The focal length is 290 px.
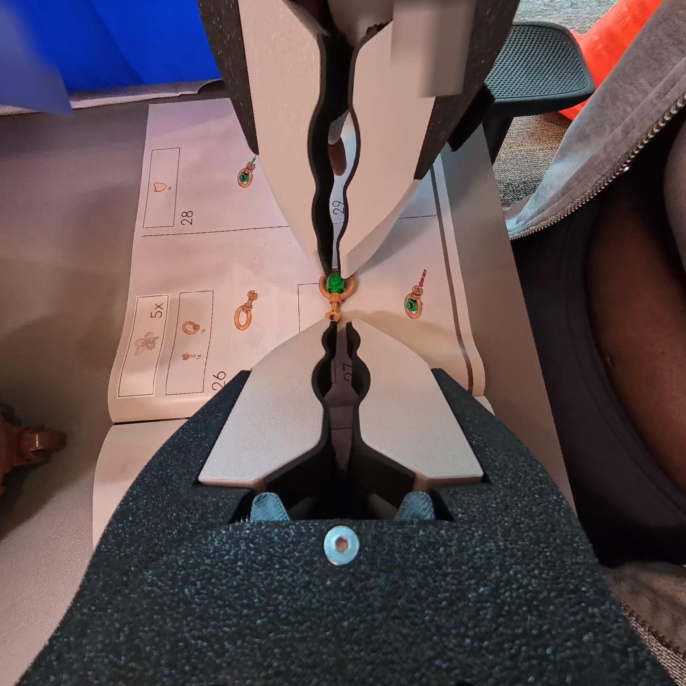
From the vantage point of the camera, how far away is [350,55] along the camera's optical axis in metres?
0.106

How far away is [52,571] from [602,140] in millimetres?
329

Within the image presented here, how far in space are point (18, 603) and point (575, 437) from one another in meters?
0.296

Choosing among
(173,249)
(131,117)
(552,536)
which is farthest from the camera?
(131,117)

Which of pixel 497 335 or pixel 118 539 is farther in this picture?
pixel 497 335

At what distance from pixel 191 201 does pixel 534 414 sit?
0.702 feet

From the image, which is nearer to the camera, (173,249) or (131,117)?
(173,249)

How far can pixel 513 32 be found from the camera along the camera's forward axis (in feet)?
0.901

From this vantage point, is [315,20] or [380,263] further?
[380,263]

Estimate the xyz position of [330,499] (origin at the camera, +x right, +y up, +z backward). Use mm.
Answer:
(-5, -69, -129)

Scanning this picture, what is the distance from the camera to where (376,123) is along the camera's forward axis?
0.096m

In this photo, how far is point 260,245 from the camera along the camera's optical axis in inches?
6.33

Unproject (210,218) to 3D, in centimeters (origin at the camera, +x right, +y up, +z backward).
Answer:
(-7.6, 7.1, -16.5)

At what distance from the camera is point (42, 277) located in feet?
0.519

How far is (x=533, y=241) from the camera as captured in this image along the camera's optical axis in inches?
8.48

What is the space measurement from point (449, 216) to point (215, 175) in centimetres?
13.8

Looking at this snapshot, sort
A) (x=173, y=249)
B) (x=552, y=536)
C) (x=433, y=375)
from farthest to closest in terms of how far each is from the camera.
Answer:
(x=173, y=249), (x=433, y=375), (x=552, y=536)

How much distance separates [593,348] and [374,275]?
0.461 feet

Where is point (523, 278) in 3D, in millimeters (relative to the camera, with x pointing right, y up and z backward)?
(131, 47, -213)

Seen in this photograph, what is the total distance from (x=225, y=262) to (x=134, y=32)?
0.409 ft

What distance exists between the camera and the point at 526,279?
0.211 meters

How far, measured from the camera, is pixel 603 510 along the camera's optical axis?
197mm

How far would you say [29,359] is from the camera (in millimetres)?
148
